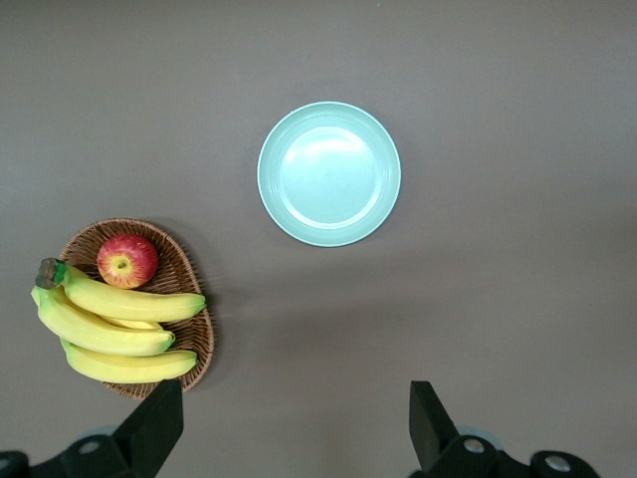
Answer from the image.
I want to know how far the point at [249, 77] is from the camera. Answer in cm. 53.7 cm
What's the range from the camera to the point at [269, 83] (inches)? 21.2 in
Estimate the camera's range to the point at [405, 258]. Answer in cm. 56.9 cm
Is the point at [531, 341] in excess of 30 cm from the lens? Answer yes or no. Yes
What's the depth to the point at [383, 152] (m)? 0.535 m
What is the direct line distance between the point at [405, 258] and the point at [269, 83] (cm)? 31.7 cm
